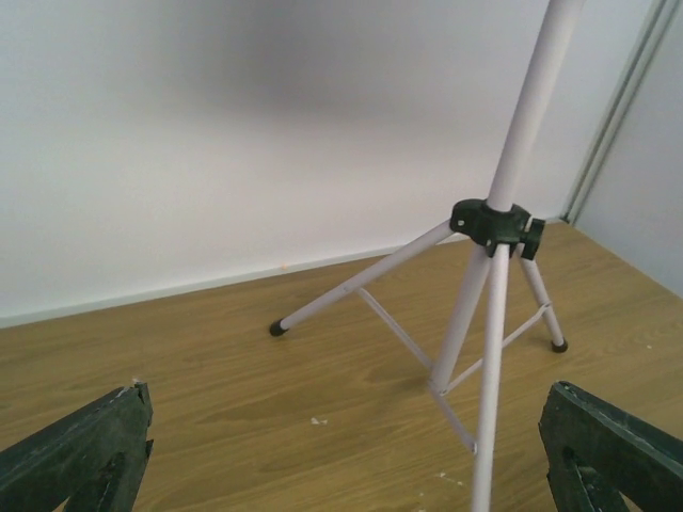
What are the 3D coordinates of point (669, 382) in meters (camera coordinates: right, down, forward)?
(0.426, 0.157, 0.535)

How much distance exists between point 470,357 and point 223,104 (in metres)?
0.445

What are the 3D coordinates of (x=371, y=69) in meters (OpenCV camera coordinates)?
(0.042, -0.251, 0.549)

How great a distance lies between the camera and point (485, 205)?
1.056ft

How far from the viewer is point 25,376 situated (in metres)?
0.472

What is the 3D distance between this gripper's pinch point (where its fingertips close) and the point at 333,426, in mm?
385

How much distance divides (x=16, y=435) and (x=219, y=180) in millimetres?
357

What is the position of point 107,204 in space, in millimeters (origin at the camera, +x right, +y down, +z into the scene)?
(-293, -71, 523)

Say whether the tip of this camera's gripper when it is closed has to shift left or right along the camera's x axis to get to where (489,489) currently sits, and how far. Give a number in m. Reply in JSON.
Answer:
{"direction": "right", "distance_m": 0.108}

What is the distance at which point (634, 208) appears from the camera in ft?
2.565

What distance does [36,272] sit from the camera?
0.538m

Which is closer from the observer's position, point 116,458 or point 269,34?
point 116,458

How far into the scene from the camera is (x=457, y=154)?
686mm

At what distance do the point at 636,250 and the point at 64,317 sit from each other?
96.4 cm

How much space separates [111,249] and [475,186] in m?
0.589

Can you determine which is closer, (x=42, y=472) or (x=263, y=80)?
(x=42, y=472)

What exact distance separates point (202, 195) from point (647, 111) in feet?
2.517

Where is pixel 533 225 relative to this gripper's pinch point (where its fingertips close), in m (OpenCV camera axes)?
(0.147, -0.061, 0.223)

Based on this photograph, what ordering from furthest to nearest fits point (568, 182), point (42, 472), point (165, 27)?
point (568, 182) → point (165, 27) → point (42, 472)

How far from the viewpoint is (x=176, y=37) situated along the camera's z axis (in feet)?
1.469

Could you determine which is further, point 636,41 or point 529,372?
point 636,41

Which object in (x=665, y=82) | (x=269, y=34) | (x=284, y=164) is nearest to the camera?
(x=269, y=34)

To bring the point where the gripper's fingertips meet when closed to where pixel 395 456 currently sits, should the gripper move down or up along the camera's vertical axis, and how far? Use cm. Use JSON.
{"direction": "down", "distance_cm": 16.8}

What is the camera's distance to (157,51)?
0.449 m

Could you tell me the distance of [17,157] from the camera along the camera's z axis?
45.7 centimetres

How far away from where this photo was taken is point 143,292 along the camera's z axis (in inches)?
23.70

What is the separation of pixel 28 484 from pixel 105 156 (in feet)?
1.681
